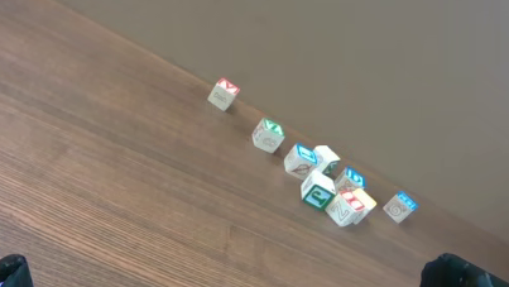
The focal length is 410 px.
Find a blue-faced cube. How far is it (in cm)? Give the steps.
Pixel: (318, 192)
Edge pixels: (308, 204), (327, 177)
Apparent span = √((327 - 308)² + (204 - 177)²) = 33 px
Real span ≈ 3.9 cm
Depth = focal length × real span / apparent span = 410 × 3.9 / 33 = 48.5 cm
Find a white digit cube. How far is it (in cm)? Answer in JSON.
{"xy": [268, 132], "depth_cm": 53.7}
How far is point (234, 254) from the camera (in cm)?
35.8
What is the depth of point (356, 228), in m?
0.506
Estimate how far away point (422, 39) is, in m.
0.582
